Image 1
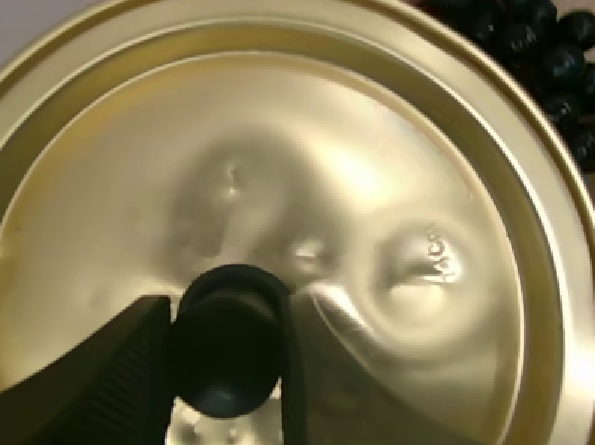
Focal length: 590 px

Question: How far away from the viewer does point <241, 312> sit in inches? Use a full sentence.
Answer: The z-distance from the camera to point <241, 312> is 4.6 inches.

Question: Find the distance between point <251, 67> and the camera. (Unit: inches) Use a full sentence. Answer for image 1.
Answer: Measured from the camera, point <251, 67> is 5.6 inches away.

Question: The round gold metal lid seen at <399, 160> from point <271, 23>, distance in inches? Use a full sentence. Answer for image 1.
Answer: The direct distance between the round gold metal lid seen at <399, 160> and point <271, 23> works out to 1.8 inches.

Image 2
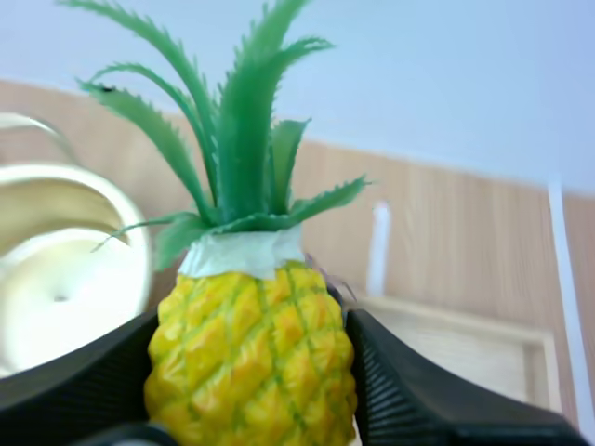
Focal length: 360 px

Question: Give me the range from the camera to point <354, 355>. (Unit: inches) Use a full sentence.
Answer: The depth at point <354, 355> is 4.1 inches.

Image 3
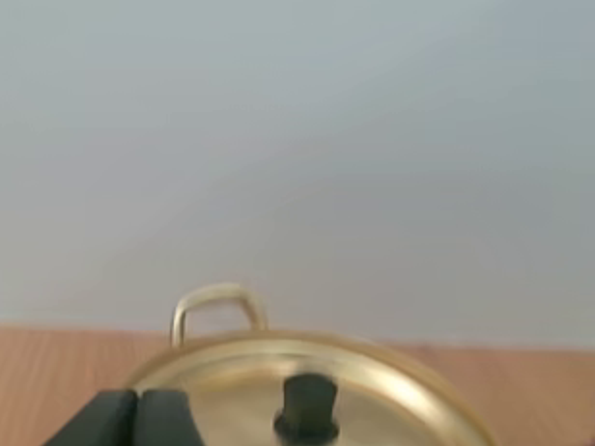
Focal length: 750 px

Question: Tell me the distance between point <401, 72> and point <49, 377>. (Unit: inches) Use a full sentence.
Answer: Measured in 3D, the distance from point <401, 72> to point <49, 377> is 11.5 inches.

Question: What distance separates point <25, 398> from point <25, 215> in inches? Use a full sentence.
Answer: The straight-line distance between point <25, 398> and point <25, 215> is 4.7 inches.

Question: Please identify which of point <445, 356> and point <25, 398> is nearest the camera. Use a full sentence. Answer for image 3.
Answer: When point <445, 356> and point <25, 398> are compared by distance to the camera, the closer is point <25, 398>.

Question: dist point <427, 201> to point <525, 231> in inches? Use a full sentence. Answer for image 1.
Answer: The direct distance between point <427, 201> and point <525, 231> works out to 0.9 inches.

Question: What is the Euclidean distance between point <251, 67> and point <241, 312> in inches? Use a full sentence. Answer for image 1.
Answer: A string stretched from point <251, 67> to point <241, 312> would measure 2.4 inches.

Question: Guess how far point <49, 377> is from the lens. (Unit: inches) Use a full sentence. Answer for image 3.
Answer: Point <49, 377> lies at roughly 18.2 inches from the camera.

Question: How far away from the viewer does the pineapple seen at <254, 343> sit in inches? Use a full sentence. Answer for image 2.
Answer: The pineapple seen at <254, 343> lies at roughly 3.4 inches from the camera.

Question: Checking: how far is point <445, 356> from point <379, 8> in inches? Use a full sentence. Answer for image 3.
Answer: The direct distance between point <445, 356> and point <379, 8> works out to 9.7 inches.

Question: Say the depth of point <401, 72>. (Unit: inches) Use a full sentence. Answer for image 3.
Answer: Point <401, 72> appears at a camera distance of 18.5 inches.

